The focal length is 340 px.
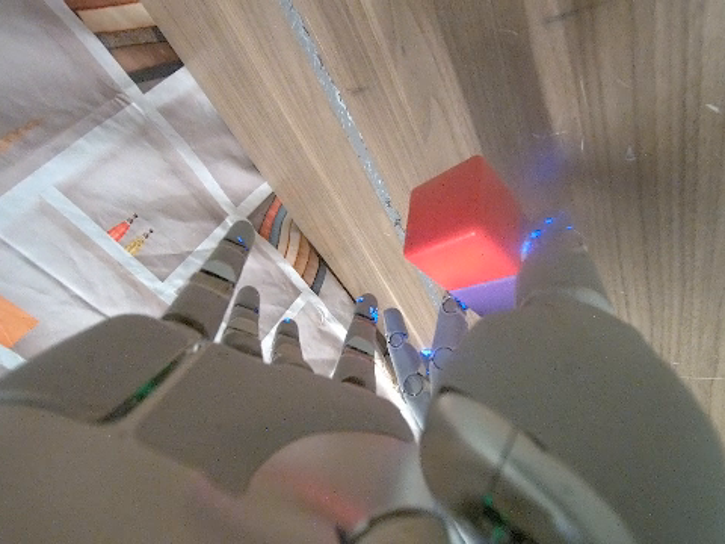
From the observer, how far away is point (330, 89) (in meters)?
0.302

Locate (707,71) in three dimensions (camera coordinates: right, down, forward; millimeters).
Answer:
(144, -77, 152)

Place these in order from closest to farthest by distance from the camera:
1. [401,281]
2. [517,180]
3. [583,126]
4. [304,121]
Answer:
1. [583,126]
2. [517,180]
3. [304,121]
4. [401,281]

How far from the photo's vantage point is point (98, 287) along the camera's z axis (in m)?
0.416

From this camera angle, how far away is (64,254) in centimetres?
39.2

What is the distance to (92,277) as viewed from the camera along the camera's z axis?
41.2 centimetres

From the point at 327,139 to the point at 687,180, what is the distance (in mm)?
281

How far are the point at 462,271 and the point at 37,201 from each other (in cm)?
47.2

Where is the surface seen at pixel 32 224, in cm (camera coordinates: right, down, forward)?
(-37.7, -5.0, 37.1)

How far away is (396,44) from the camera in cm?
23.2

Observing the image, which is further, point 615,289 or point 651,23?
point 615,289

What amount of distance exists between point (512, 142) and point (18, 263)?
514mm

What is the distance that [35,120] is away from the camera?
1.193 feet

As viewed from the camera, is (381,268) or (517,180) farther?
(381,268)

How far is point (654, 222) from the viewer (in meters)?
0.207

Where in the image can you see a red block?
(464, 224)

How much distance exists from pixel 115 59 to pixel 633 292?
57.3cm

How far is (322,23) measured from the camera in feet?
0.846
